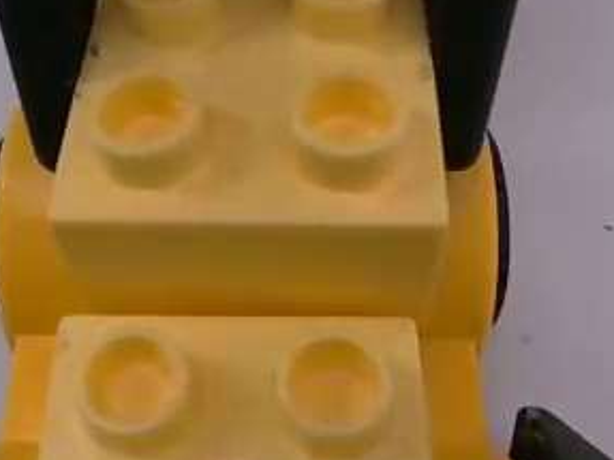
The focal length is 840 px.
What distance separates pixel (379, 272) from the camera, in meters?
0.074 meters.

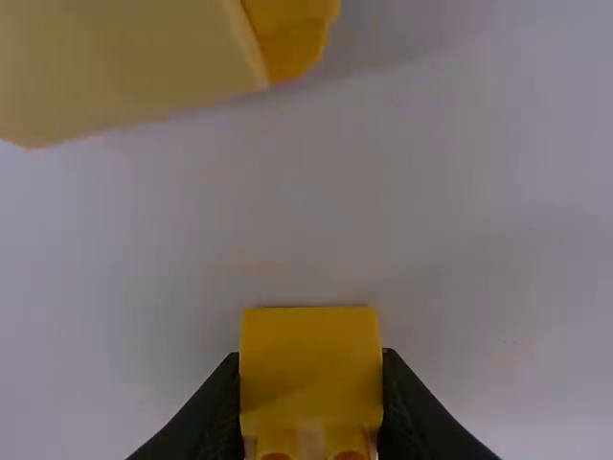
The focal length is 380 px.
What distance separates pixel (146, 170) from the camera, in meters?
0.077 meters.

